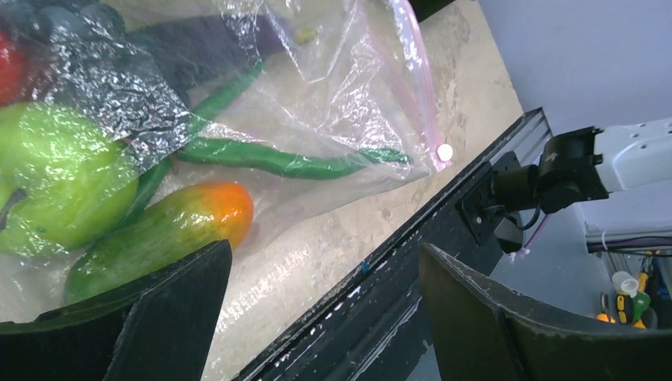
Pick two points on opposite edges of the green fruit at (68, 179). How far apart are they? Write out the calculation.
Real span ≈ 6.9 cm
Endpoints: (68, 108), (68, 249)
Apparent span = 249 - 108 = 141 px
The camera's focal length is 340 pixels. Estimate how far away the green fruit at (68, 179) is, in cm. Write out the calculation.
Distance = focal length * real span / apparent span = 340 * 6.9 / 141 = 16.6 cm
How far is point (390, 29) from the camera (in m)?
0.266
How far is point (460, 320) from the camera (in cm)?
9.7
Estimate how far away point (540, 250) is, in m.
0.577
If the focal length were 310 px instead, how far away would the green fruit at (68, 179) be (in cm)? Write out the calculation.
Distance = focal length * real span / apparent span = 310 * 6.9 / 141 = 15.2 cm
